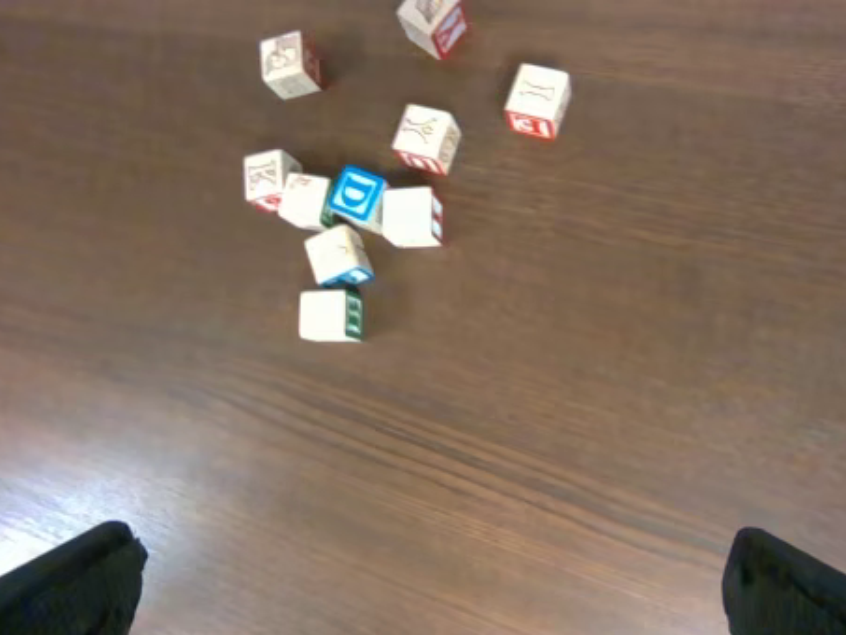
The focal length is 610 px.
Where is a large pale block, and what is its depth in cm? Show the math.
Location: (540, 92)
Opposite edges: (530, 133), (546, 68)
Size in pixels = √((546 − 530)² + (133 − 68)²) = 67 px
True size ≈ 3.8 cm
Depth = focal length × true size / size in pixels = 610 × 3.8 / 67 = 34.6 cm
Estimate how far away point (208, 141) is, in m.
0.460
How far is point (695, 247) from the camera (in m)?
0.360
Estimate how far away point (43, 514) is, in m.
0.456
